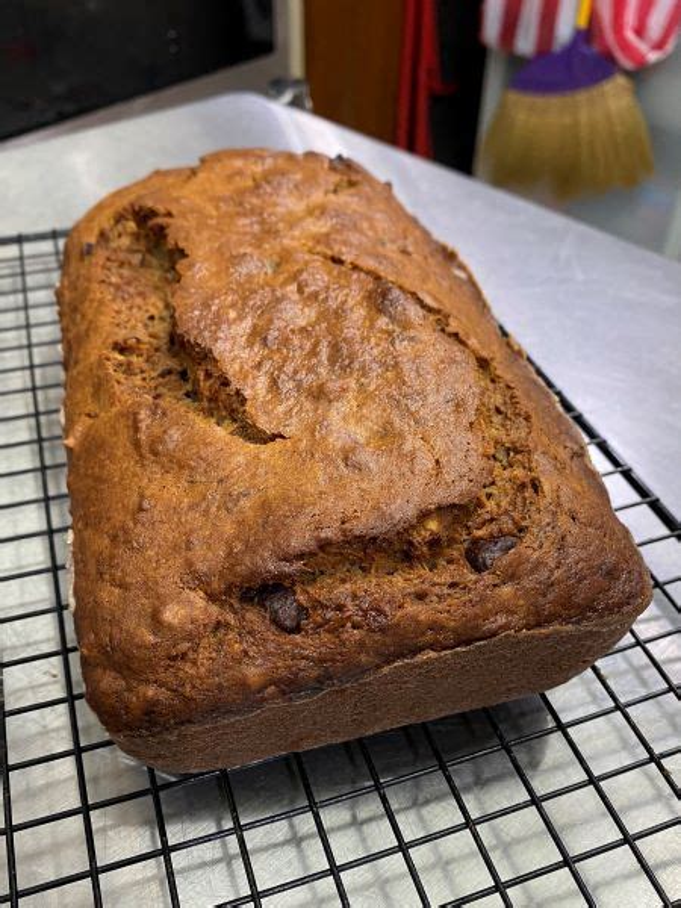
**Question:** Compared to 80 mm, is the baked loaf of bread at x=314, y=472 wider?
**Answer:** Yes

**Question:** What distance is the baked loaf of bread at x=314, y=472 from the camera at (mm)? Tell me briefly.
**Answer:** The baked loaf of bread at x=314, y=472 sits about 331 mm away.

